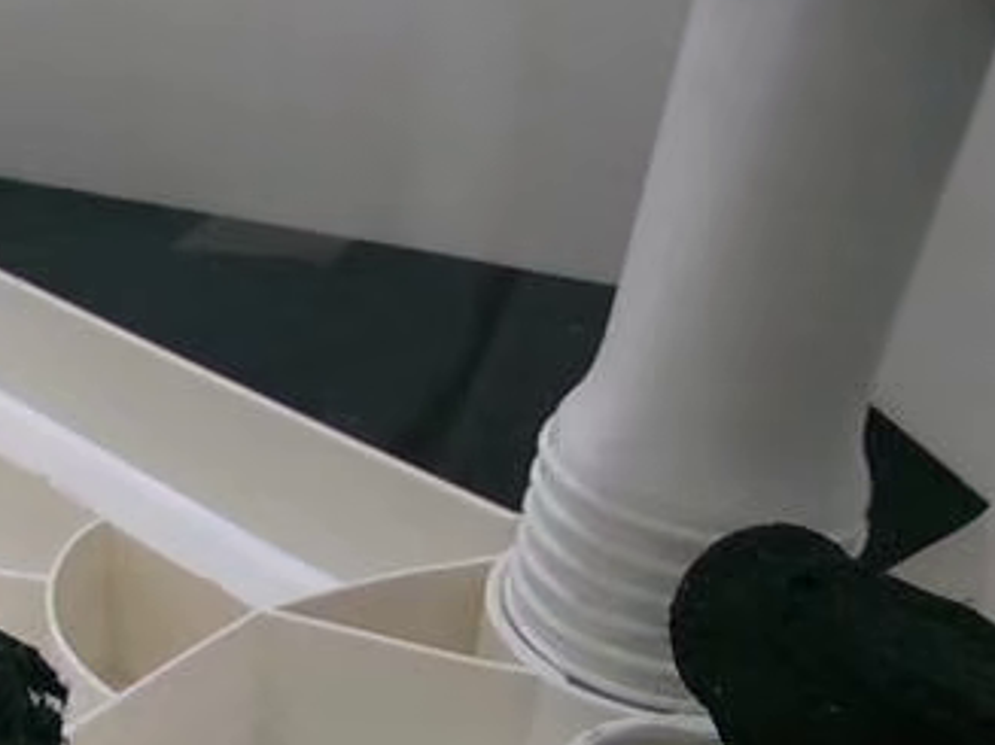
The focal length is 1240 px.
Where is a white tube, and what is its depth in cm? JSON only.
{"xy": [850, 4], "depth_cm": 15.1}
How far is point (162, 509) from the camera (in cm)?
29.2
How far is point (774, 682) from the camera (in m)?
0.088
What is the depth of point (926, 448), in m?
0.403
